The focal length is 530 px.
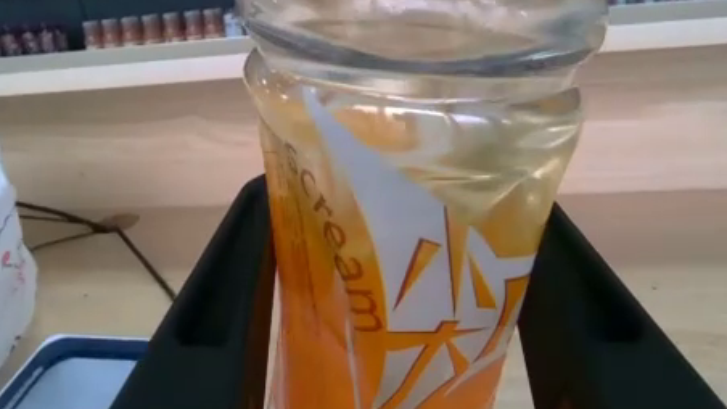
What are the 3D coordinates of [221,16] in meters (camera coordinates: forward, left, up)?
(1.823, 0.497, 0.650)

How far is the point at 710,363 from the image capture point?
0.322 metres

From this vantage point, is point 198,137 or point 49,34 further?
point 49,34

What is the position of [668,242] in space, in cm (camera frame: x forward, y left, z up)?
(44.1, -25.2, -3.2)

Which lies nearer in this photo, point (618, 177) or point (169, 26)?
point (618, 177)

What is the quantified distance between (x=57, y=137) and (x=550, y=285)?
0.624m

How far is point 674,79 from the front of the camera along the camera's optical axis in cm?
46.5

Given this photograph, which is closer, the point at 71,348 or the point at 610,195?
the point at 71,348

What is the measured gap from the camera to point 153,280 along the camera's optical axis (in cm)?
45.8

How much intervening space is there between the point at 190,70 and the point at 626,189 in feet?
1.375

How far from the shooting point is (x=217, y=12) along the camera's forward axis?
6.027 feet

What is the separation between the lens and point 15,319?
0.351 meters

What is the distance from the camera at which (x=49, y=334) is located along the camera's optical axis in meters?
0.403

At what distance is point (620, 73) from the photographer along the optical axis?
1.532 feet

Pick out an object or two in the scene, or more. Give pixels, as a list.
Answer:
- bottle (410,239)

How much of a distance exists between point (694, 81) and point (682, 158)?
75 millimetres

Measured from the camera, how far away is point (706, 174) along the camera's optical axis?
50.6 centimetres

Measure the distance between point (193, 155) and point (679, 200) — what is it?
49.1 centimetres
